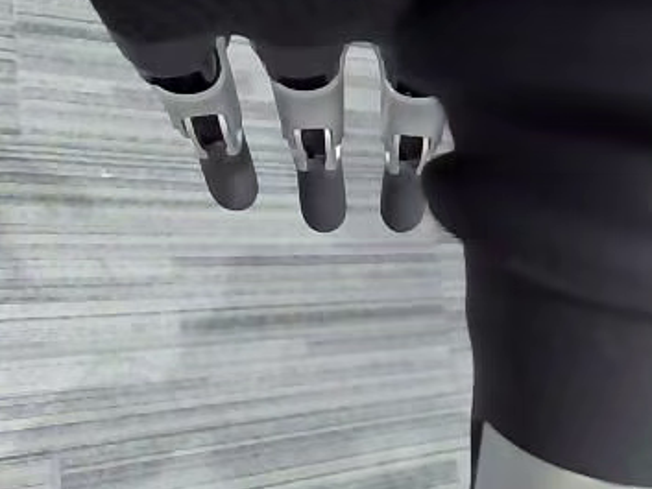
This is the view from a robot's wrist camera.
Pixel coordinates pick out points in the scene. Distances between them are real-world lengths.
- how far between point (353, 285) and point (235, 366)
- Approximately 165 millimeters.
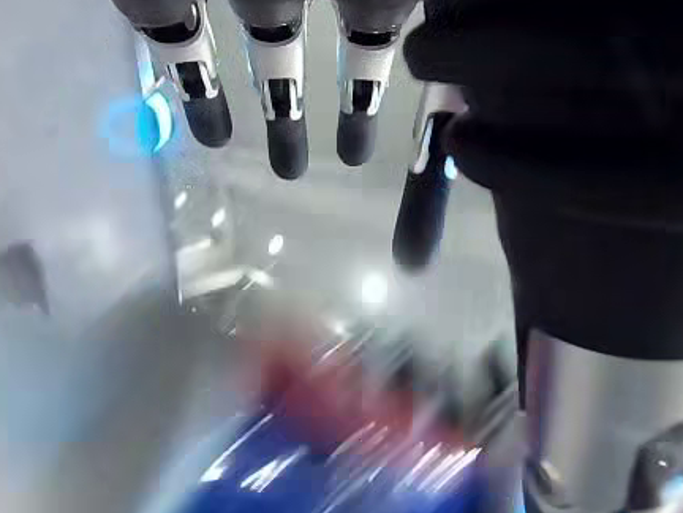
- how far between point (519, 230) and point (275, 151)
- Approximately 155 millimeters.
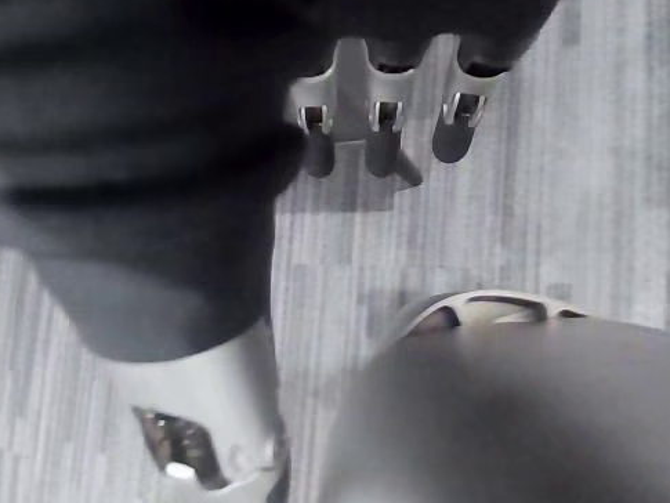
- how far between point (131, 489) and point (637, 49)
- Approximately 1053 millimeters.
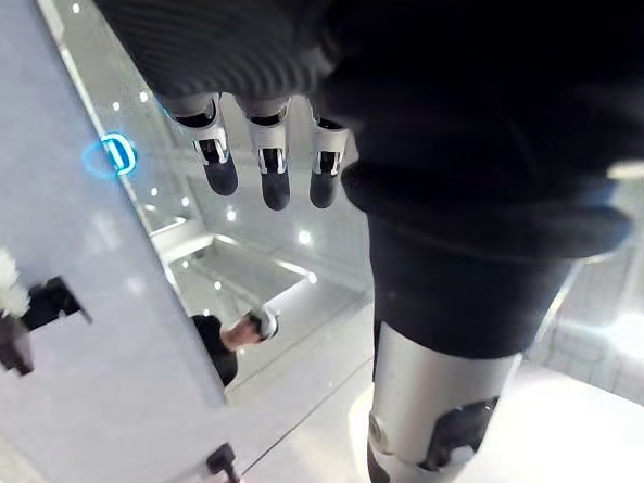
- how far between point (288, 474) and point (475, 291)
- Approximately 1037 millimeters.
